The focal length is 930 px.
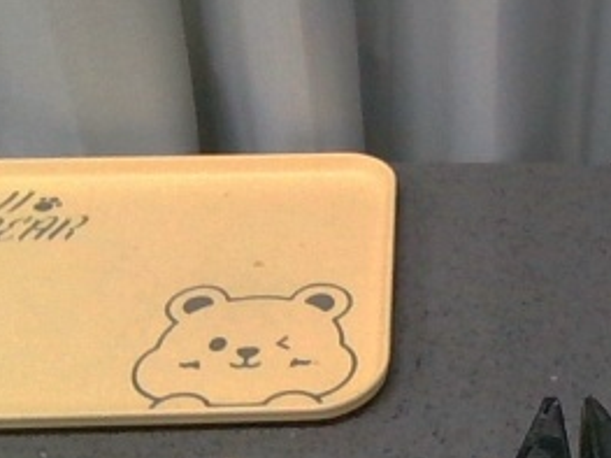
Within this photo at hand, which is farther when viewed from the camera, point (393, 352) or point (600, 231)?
point (600, 231)

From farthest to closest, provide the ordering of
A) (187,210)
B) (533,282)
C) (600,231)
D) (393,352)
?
(187,210) > (600,231) > (533,282) > (393,352)

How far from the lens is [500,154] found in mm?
624

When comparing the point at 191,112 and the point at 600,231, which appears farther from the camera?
the point at 191,112

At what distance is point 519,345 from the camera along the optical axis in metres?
0.458

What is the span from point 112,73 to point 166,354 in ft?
0.719

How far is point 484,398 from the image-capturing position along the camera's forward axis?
1.408 ft

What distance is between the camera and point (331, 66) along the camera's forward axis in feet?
2.000

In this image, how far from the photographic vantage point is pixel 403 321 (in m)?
0.485

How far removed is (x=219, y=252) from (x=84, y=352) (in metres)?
0.101

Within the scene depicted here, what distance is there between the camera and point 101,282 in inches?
21.25

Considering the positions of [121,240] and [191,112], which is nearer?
[121,240]

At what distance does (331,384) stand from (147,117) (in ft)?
0.885

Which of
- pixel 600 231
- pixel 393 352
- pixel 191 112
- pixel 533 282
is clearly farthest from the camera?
pixel 191 112

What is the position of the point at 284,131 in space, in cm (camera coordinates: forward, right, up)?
(63.7, -1.3, 6.6)

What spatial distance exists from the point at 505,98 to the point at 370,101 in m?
0.097

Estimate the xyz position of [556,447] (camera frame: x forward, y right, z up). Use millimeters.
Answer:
(86, 24, -21)

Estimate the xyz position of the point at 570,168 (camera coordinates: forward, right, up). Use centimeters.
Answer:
(60.8, 17.9, 4.1)

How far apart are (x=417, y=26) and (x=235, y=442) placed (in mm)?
312

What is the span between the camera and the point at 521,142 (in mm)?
626

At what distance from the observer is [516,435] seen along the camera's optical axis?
408 millimetres

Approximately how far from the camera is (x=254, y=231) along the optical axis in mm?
569

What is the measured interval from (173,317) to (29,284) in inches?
3.63
